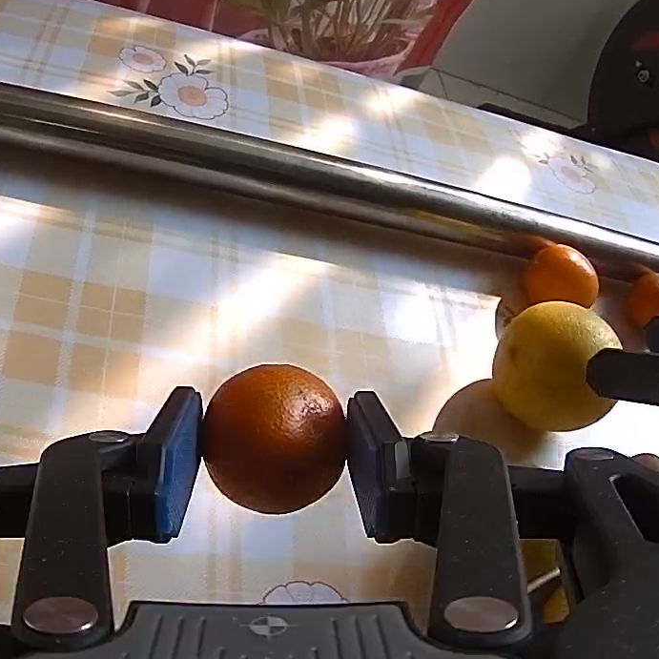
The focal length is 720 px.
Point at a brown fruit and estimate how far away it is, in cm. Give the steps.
Pixel: (275, 427)
Opposite edges: (273, 364), (273, 513)
Apparent span = 513 − 364 = 149 px
Physical span ≈ 3.0 cm
Distance = focal length × physical span / apparent span = 720 × 3.0 / 149 = 14.5 cm
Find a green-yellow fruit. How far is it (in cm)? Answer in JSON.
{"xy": [545, 346], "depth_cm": 26.8}
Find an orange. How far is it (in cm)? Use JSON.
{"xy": [561, 273], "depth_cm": 33.3}
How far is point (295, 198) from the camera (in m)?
0.33
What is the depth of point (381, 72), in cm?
101.3
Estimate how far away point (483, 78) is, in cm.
152.5
